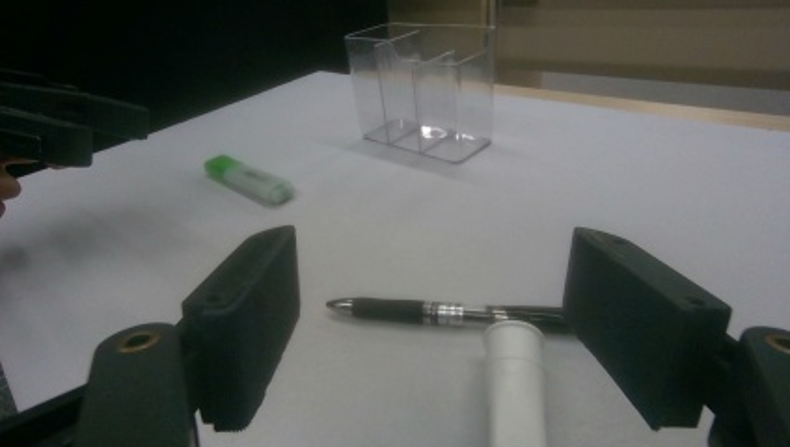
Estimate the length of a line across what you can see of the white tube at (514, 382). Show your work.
Real span ≈ 2.1 cm
Edges: (486, 384), (542, 382)
Apparent span = √((542 - 486)² + (384 - 382)²) = 56 px
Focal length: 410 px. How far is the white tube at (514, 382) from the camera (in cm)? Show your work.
Distance = focal length × real span / apparent span = 410 × 2.1 / 56 = 15.4 cm
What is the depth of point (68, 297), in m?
0.266
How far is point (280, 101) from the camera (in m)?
0.571
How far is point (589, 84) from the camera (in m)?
1.642
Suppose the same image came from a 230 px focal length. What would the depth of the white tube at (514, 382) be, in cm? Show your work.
Distance = focal length × real span / apparent span = 230 × 2.1 / 56 = 8.6 cm
